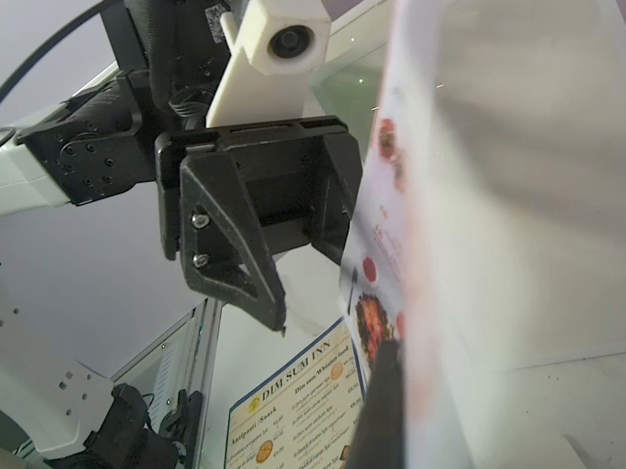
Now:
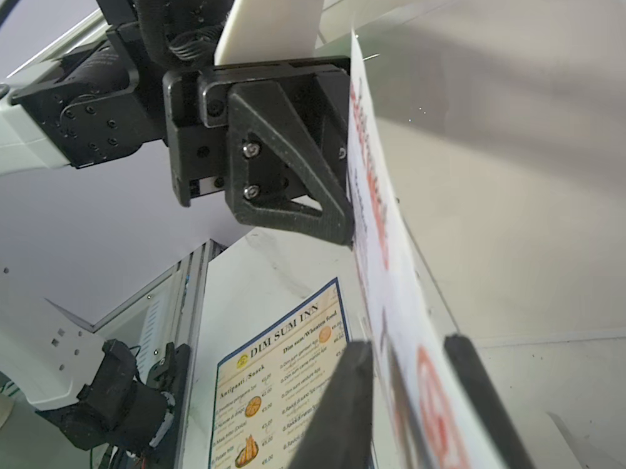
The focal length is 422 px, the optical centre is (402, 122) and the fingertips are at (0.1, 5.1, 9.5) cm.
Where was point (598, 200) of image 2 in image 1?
[602, 219]
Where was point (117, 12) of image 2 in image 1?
[129, 60]
